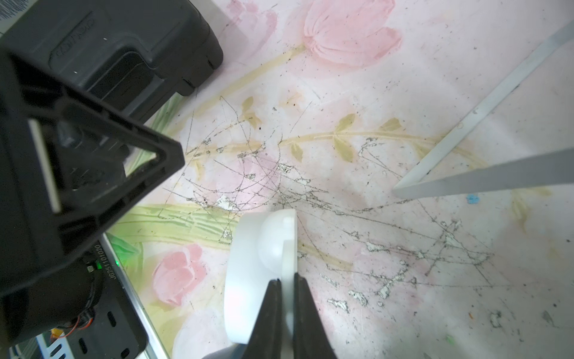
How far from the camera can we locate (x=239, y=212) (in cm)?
21.8

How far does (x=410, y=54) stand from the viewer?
0.702 feet

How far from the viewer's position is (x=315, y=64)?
0.754 feet

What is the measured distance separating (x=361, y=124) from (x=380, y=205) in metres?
0.08

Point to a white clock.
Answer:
[245, 279]

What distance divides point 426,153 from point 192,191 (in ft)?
0.82

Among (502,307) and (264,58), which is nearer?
(502,307)

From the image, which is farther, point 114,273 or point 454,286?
point 114,273

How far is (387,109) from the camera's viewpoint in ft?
0.69

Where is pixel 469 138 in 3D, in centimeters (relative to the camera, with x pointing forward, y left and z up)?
(19.2, -17.8, 3.3)

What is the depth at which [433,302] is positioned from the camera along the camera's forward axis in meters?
0.18

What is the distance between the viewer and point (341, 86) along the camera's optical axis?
0.725 ft

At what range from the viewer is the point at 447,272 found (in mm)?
179

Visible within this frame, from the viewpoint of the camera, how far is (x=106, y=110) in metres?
0.09

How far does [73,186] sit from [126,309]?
0.21 m

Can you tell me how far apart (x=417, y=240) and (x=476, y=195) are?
66mm

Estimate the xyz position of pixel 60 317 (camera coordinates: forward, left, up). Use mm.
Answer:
(188, 210, -124)

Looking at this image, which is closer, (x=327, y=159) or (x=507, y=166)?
(x=507, y=166)
